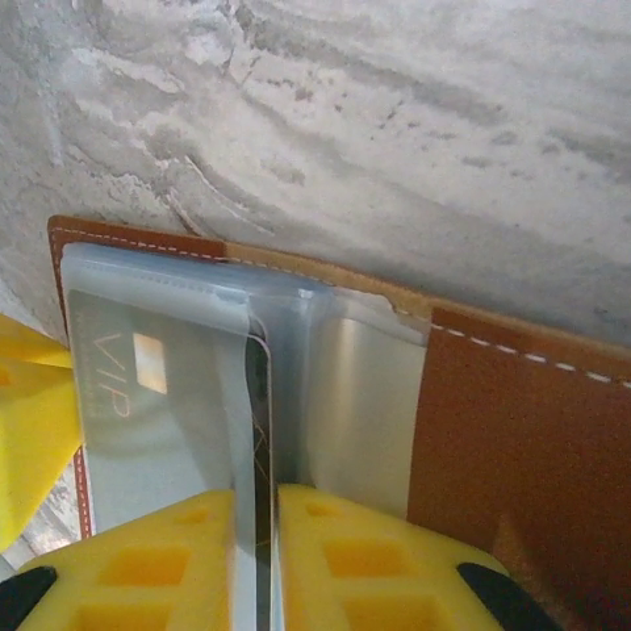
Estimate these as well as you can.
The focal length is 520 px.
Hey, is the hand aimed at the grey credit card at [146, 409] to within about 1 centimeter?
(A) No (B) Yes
A
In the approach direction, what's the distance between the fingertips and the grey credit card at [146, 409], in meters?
0.017 meters
